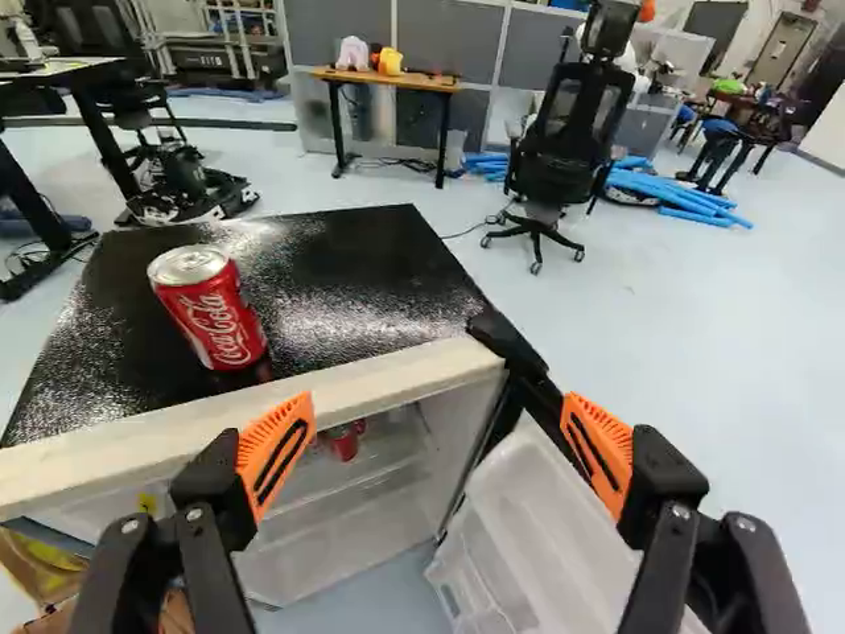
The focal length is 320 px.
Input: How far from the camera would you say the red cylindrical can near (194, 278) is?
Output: 0.233 m
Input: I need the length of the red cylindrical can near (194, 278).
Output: 0.114 m
